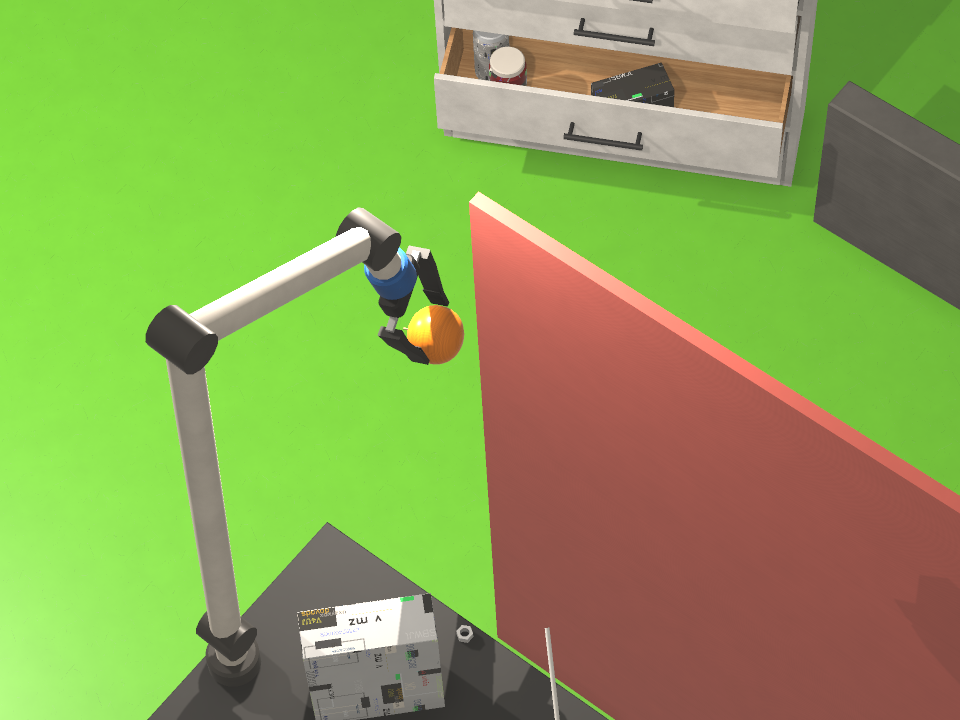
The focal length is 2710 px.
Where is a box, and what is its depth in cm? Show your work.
Pixel: (372, 658)
Opposite edges: (305, 669), (438, 650)
Apparent size = √((438 − 305)² + (669 − 650)²) = 134 px
True size ≈ 16.4 cm
Depth = focal length × true size ÷ apparent size = 2710 × 16.4 ÷ 134 = 331.7 cm
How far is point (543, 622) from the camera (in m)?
4.365
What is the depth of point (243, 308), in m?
2.944
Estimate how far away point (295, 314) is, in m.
4.903
